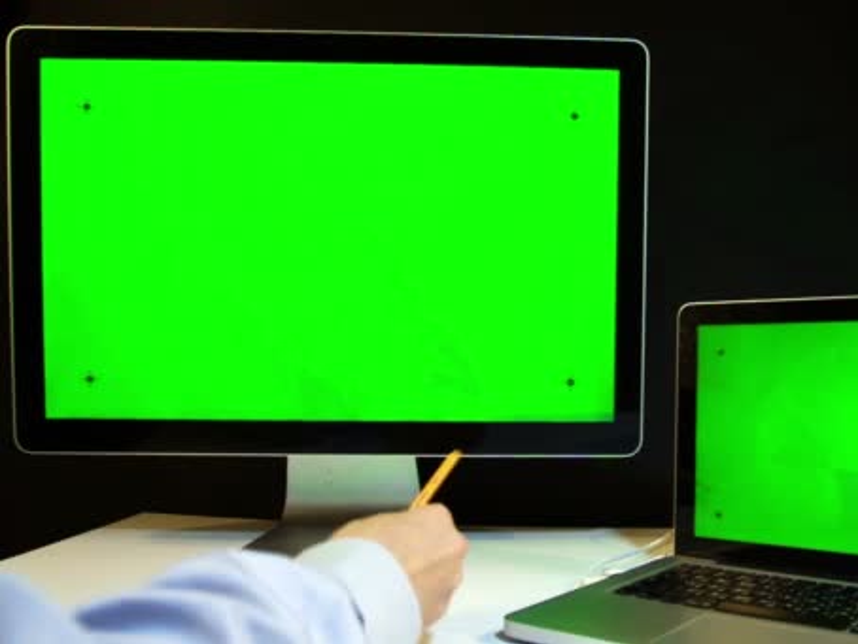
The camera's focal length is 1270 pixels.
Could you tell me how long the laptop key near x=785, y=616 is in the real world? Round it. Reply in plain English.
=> Measured along its longest side, the laptop key near x=785, y=616 is about 9 cm.
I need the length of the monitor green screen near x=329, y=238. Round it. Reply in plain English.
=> A ruler laid along the monitor green screen near x=329, y=238 would read about 50 cm.
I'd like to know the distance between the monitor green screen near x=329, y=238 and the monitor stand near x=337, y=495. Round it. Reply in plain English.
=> Taking depth into account, the monitor green screen near x=329, y=238 and the monitor stand near x=337, y=495 are 23 cm apart.
